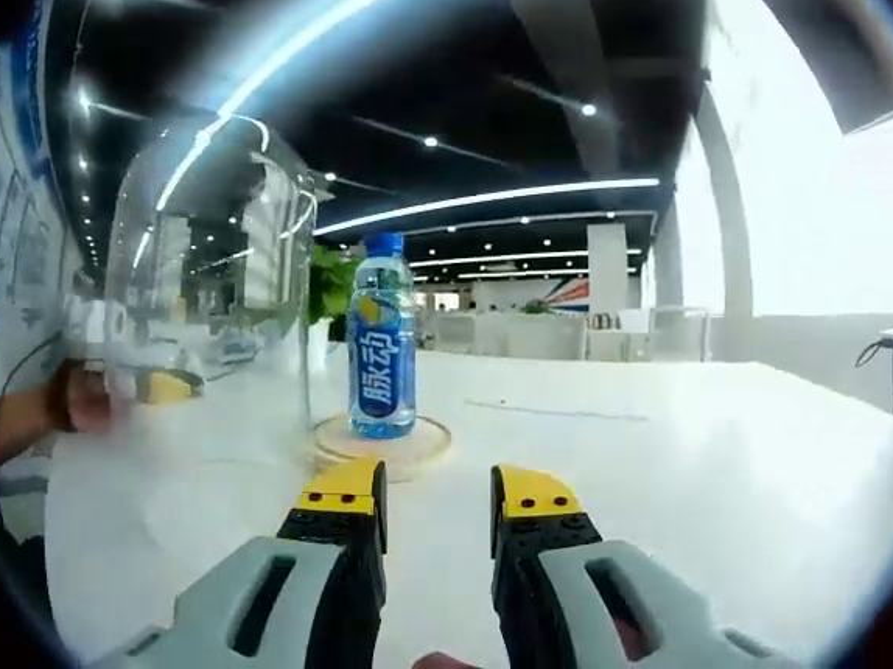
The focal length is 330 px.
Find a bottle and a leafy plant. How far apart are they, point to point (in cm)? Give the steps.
Bottle: pixel (383, 304), depth ≈ 30.7 cm
Leafy plant: pixel (330, 273), depth ≈ 65.6 cm
Gap in the image plane ≈ 18.6 cm
Depth gap = 65.6 − 30.7 = 34.9 cm
Total distance = √(gap in the image plane² + depth gap²) = √(18.6² + 34.9²) = 39.5 cm
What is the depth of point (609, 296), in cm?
495.9
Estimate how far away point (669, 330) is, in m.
1.746
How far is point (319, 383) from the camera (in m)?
0.627
